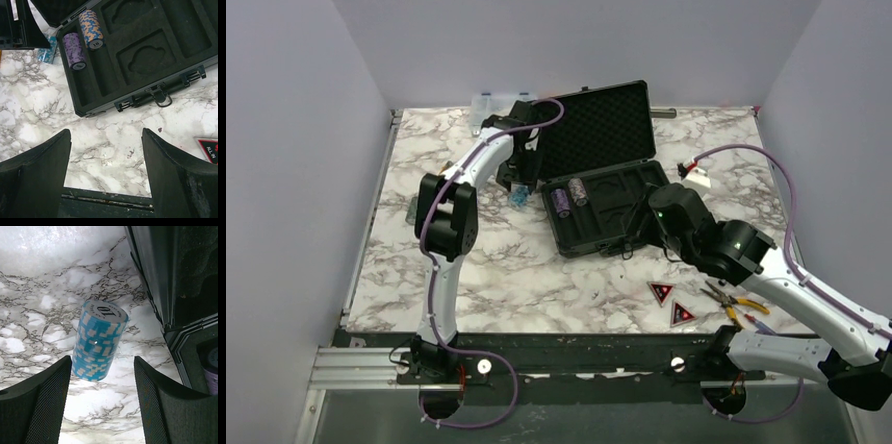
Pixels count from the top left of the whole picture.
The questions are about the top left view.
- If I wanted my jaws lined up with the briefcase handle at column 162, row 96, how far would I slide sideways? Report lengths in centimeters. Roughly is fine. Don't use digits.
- right nine centimetres
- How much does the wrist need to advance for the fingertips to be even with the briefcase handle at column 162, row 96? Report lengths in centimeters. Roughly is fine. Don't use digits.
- fourteen centimetres
